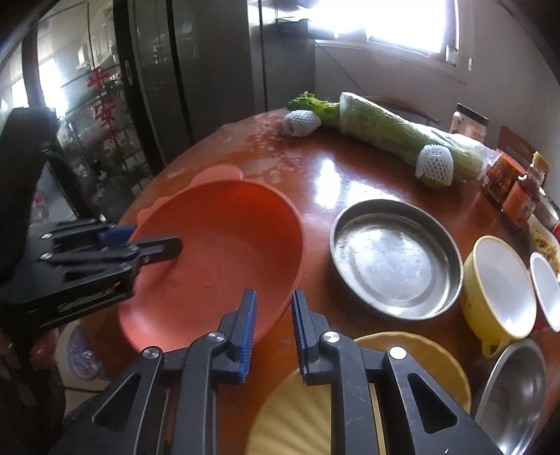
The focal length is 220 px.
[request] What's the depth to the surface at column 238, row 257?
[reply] 7in
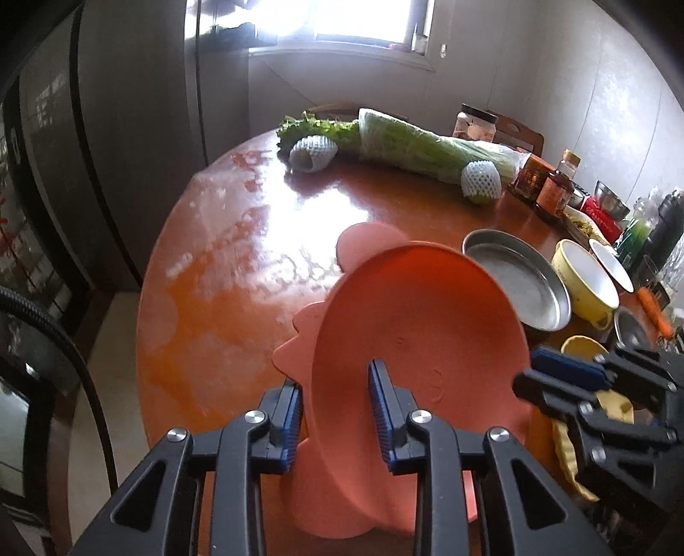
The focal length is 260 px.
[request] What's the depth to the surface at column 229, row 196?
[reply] 11in
